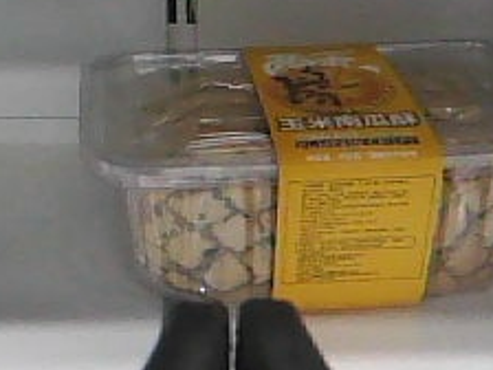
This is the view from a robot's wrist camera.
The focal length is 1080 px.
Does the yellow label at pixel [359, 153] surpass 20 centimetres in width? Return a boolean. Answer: False
